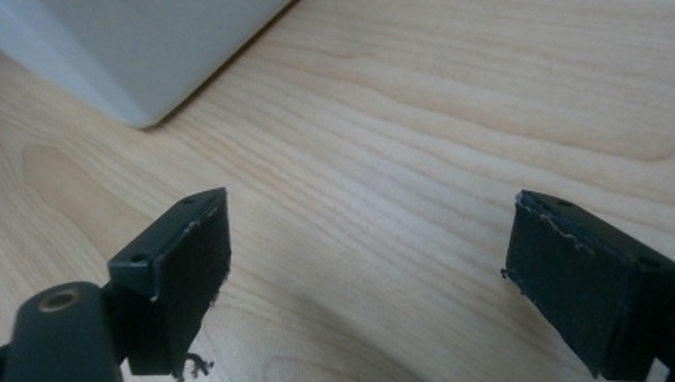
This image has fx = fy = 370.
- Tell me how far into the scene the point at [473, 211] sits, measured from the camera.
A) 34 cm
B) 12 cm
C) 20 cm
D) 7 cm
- B
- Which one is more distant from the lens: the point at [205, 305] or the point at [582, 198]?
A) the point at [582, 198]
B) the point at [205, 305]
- A
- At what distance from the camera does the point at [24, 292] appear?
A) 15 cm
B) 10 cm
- A
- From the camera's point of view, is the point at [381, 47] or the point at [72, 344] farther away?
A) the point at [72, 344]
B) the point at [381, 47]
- B
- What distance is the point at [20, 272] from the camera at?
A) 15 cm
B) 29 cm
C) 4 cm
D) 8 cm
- A
